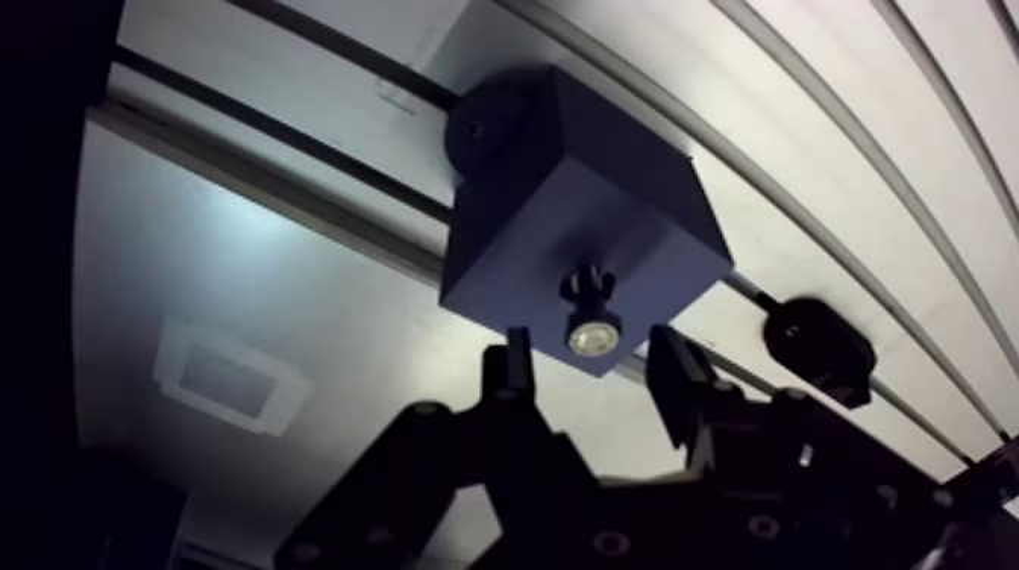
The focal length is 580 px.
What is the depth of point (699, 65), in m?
0.206
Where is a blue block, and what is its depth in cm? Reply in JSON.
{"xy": [581, 193], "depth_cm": 16.9}
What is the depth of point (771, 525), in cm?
7.9
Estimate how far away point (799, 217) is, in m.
0.261
